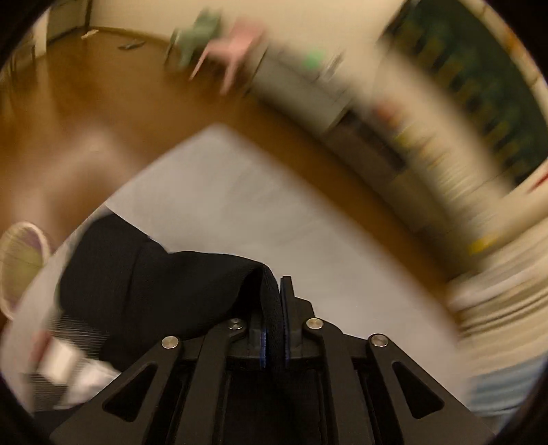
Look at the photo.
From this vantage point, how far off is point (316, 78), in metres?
About 1.073 metres.
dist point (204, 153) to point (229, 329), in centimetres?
About 39.5 centimetres.
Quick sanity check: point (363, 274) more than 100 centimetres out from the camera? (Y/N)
N.
